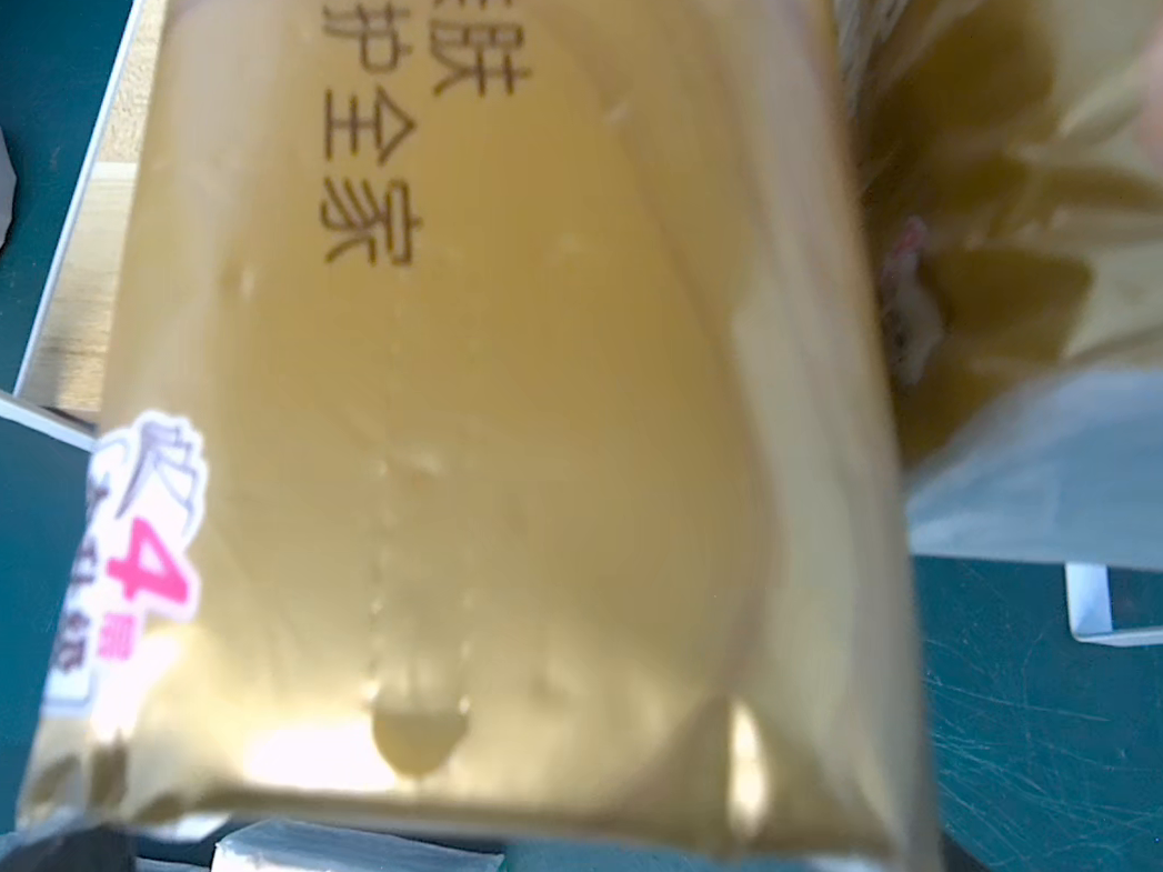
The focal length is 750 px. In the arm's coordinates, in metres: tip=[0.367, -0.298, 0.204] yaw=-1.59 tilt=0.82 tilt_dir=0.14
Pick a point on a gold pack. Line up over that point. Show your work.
Gold pack: pixel (464, 356)
Where the gripper would land: (569, 688)
Gap right in the image ≈ 0.006 m, after correcting for the viewing angle (in raw pixels, the point is left of the landing spot)
Gap up in the image ≈ 0.038 m
Image right, in the arm's axes = (cos(yaw), sin(yaw)) = (cos(-1.59), sin(-1.59)) = (-0.019, -1.000)
Image up, in the arm's axes = (-sin(yaw), cos(yaw)) = (1.000, -0.019)
Move = gap right × image right + gap up × image up = 0.006 × (-0.019, -1.000) + 0.038 × (1.000, -0.019) = (0.038, -0.007) m
New position = tip + move = (0.367, -0.298) + (0.038, -0.007) = (0.405, -0.305) m
Length of the move = √(0.038² + (-0.007)²) = 0.039 m
Lined up to begin with (within 0.02 m)? 0.039 ≥ 0.02, so no
